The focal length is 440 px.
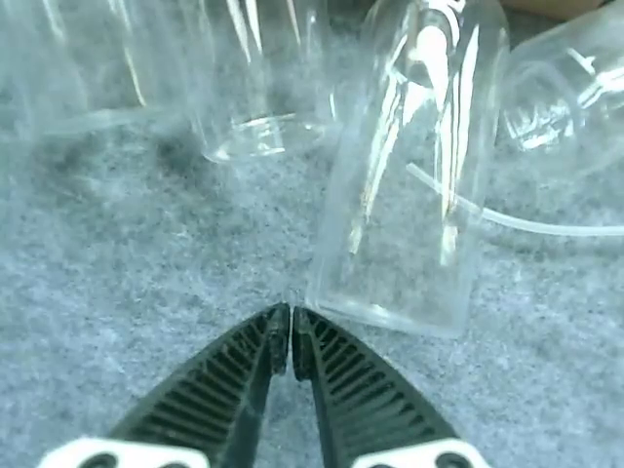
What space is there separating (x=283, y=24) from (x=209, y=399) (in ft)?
0.392

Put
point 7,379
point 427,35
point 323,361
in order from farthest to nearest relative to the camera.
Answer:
point 427,35
point 7,379
point 323,361

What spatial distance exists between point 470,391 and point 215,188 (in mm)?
101

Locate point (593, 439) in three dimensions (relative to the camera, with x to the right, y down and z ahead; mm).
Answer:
(83, 63, 134)

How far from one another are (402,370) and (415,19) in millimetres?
117

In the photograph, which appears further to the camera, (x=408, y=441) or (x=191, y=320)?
(x=191, y=320)

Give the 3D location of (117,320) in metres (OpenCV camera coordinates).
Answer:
(-0.062, 0.026, 0.133)

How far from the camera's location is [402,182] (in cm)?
14.2

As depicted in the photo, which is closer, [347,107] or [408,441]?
[408,441]

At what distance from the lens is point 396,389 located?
9.3 cm

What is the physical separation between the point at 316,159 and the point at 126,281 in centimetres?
7.0

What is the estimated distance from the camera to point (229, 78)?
5.70 inches

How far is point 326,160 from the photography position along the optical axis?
0.143 meters

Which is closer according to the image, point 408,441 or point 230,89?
point 408,441

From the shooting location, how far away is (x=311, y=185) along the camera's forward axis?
0.463 ft

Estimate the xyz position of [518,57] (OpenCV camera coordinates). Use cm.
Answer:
(6.7, -6.1, 15.1)

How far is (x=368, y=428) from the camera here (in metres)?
0.082

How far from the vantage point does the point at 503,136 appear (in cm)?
14.6

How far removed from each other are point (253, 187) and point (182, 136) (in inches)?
1.10

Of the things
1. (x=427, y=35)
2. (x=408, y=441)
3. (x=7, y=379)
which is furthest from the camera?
(x=427, y=35)

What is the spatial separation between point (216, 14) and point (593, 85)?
0.426 feet

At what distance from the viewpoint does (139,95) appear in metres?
0.142

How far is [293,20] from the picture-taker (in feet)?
0.487
